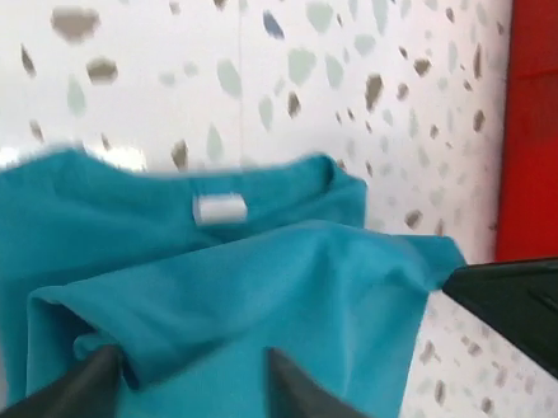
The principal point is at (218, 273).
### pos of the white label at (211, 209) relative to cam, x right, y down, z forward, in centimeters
-0.3, -3.2, 24.9

